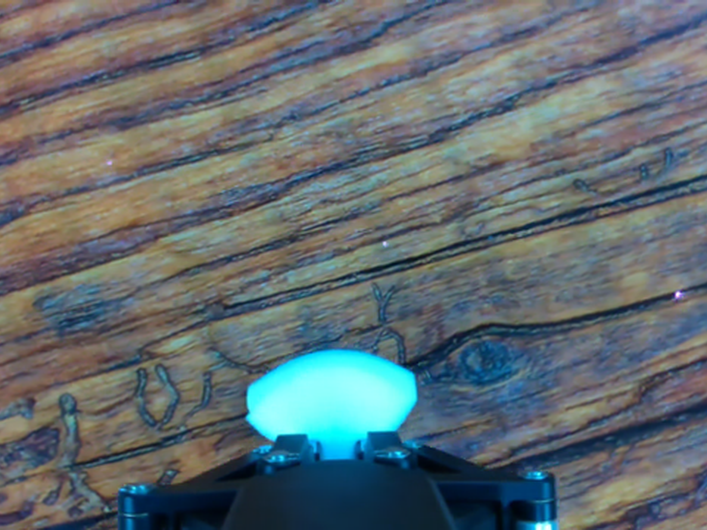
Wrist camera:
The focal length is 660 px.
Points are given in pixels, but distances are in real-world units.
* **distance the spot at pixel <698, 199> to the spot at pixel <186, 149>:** 21.6 centimeters
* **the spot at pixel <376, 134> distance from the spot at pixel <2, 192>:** 15.7 centimeters
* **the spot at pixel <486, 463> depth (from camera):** 28.4 centimeters
